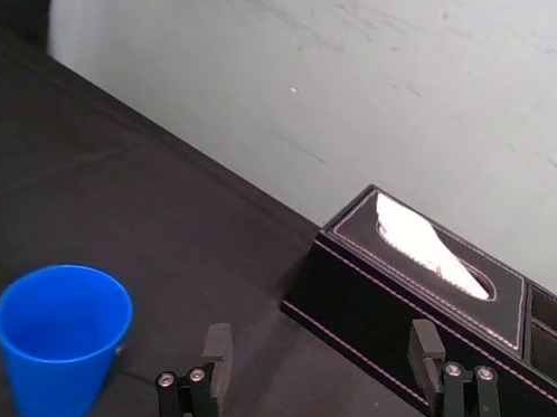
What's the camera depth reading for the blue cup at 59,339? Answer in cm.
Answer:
28.2 centimeters
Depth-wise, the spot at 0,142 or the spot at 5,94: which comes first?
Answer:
the spot at 0,142
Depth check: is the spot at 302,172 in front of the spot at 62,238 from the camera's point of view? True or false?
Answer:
false
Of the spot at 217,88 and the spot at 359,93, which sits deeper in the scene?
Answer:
the spot at 217,88
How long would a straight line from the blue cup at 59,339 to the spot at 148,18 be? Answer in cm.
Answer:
75.6 centimeters
